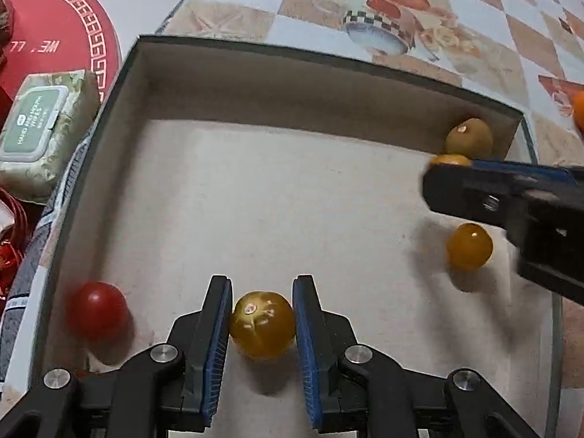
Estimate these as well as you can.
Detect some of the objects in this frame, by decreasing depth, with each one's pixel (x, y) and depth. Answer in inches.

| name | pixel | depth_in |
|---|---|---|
| red cherry tomato | [97, 311] | 4.5 |
| brown round fruit | [262, 325] | 4.3 |

